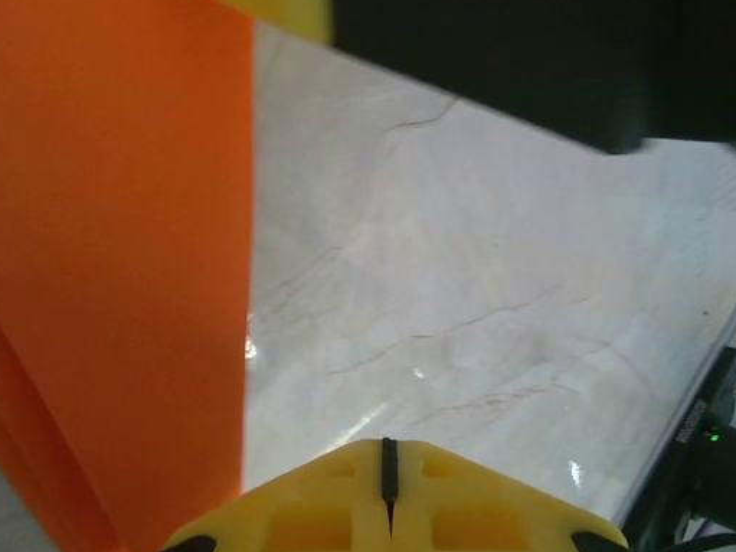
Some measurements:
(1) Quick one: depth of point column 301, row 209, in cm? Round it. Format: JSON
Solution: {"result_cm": 11}
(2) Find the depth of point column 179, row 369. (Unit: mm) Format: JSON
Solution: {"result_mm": 94}
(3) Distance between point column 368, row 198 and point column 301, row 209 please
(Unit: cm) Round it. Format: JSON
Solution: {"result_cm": 2}
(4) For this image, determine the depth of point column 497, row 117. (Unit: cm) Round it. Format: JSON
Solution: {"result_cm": 15}
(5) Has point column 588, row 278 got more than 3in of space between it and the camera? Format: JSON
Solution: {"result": true}
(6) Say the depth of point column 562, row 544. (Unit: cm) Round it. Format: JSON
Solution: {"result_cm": 6}
